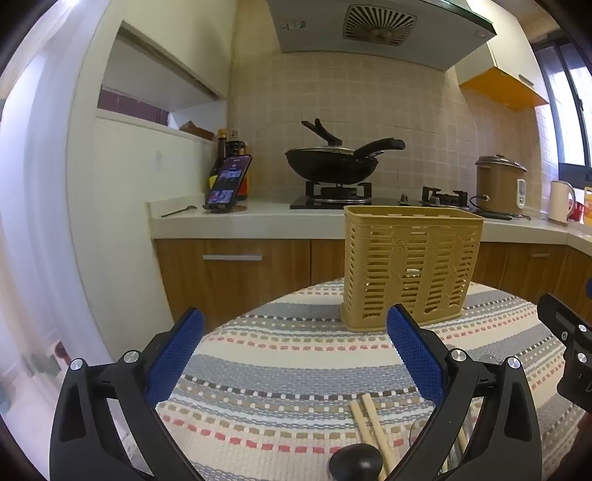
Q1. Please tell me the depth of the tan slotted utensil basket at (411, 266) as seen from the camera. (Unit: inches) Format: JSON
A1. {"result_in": 9.1}

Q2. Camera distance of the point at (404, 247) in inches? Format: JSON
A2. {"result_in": 8.9}

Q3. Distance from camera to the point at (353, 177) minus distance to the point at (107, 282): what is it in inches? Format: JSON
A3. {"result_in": 12.4}

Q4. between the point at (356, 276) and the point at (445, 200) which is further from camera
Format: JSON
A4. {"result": "point at (445, 200)"}

